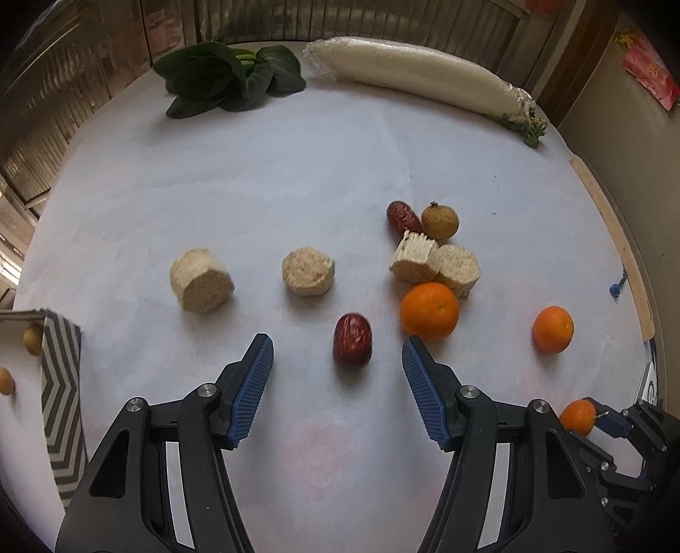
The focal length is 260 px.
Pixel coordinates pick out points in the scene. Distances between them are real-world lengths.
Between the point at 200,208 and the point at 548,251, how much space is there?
0.29 metres

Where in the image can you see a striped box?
[59, 383]

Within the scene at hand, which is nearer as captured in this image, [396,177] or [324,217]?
[324,217]

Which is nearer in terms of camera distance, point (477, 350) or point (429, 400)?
point (429, 400)

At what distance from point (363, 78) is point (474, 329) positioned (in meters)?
0.28

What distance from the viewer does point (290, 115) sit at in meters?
0.21

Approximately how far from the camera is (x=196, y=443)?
0.05m

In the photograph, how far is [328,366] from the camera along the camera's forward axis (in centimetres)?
12.8

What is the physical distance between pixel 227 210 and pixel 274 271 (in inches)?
2.25

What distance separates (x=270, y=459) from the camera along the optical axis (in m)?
0.10

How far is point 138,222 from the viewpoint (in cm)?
14.9

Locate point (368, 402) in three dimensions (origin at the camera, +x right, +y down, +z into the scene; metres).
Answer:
(0.016, 0.063, 0.122)

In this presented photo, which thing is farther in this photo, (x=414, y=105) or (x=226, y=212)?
(x=414, y=105)

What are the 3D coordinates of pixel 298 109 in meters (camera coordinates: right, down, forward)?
(-0.038, -0.164, 0.216)

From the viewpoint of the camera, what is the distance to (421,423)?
0.391 feet

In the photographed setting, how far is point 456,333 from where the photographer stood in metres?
0.14

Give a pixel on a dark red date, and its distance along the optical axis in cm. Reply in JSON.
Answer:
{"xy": [352, 339], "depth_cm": 11.7}

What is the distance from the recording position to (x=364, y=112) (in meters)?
0.22

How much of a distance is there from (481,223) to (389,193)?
0.08 meters
